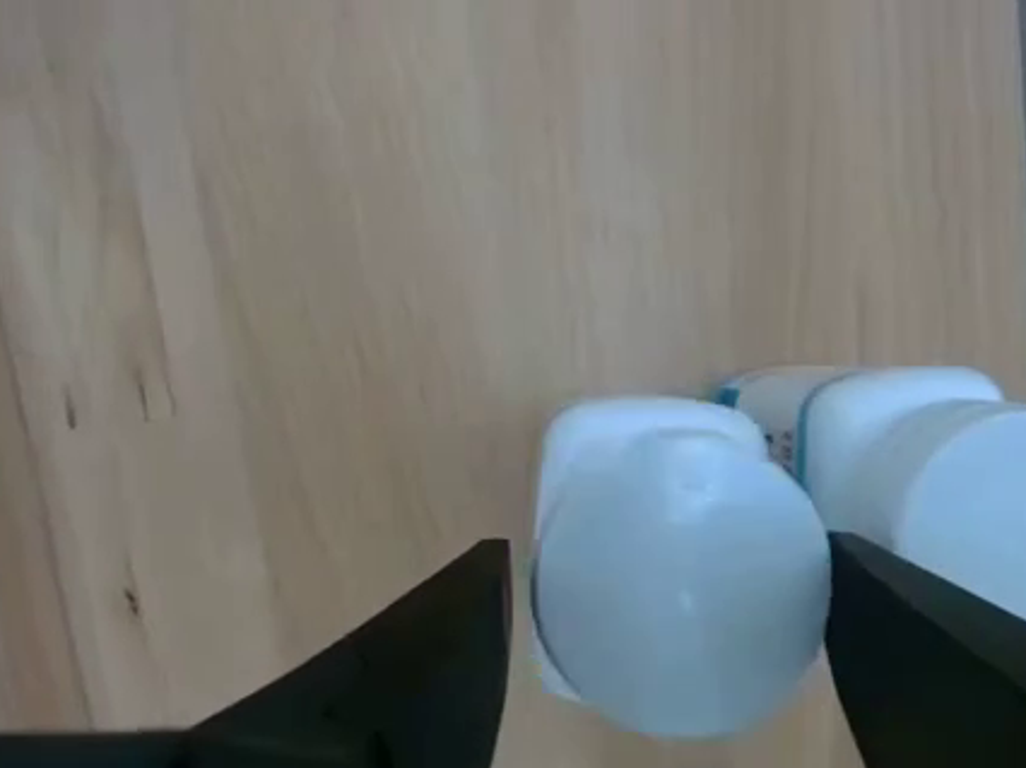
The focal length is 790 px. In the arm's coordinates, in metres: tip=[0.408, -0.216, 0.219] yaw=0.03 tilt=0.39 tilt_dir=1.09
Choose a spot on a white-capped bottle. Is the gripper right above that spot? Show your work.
White-capped bottle: pixel (670, 566)
Going straight down, the gripper lands at: (663, 571)
Error right in the image ~ -0.003 m
Error up in the image ~ 0.003 m
Image right, in the arm's axes = (cos(yaw), sin(yaw)) = (cos(0.03), sin(0.03)) = (1.000, 0.030)
Image up, in the arm's axes = (-sin(yaw), cos(yaw)) = (-0.030, 1.000)
Move = error right * image right + error up * image up = -0.003 * (1.000, 0.030) + 0.003 * (-0.030, 1.000) = (-0.003, 0.003) m
Target = tip + move = (0.408, -0.216) + (-0.003, 0.003) = (0.405, -0.213) m
Distance to move = sqrt((-0.003)**2 + 0.003**2) = 0.004 m
Lined up (within 0.02 m)? 0.004 < 0.02, so yes
